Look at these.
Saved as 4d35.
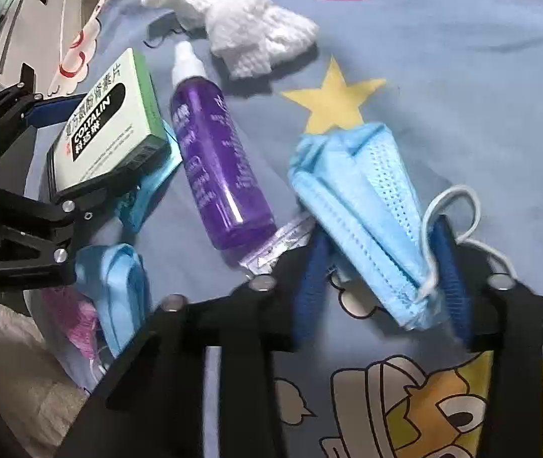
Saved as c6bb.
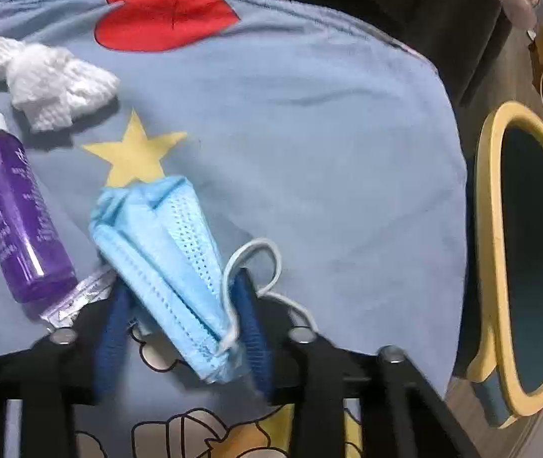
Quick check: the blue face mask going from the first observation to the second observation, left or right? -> Left.
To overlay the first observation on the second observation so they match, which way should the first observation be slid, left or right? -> Left.
